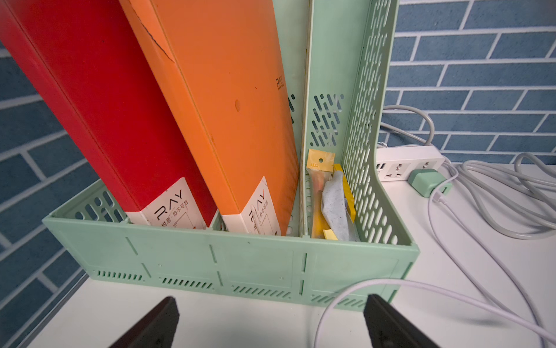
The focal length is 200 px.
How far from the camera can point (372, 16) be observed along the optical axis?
0.266 m

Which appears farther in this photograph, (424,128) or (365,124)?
(424,128)

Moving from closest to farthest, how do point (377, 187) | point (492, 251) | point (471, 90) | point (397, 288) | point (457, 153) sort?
point (397, 288), point (377, 187), point (492, 251), point (471, 90), point (457, 153)

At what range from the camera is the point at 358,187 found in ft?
0.908

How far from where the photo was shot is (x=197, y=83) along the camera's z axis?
0.417 feet

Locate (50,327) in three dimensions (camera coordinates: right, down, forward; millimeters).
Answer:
(-224, 140, 175)

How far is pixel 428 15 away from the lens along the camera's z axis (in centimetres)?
35.4

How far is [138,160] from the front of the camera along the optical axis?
0.534 ft

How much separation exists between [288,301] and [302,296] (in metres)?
0.016

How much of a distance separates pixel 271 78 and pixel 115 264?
0.858 ft

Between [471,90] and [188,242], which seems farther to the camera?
[471,90]

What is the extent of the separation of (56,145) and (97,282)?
0.175m

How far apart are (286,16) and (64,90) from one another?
275 mm

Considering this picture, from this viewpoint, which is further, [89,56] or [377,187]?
[377,187]

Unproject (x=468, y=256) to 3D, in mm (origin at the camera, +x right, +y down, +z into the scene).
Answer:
(233, 94, 242)

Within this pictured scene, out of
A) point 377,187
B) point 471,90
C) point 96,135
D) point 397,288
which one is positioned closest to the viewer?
point 96,135

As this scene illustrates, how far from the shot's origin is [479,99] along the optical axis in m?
0.401

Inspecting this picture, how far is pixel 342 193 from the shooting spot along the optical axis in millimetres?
263

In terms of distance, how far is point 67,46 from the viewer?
0.416 ft

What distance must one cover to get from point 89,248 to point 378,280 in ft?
0.886

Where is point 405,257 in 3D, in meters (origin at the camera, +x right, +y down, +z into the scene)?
(0.095, 0.059, 0.147)

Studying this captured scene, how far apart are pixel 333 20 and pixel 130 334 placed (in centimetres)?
36.1

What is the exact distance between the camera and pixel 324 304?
18.6 centimetres
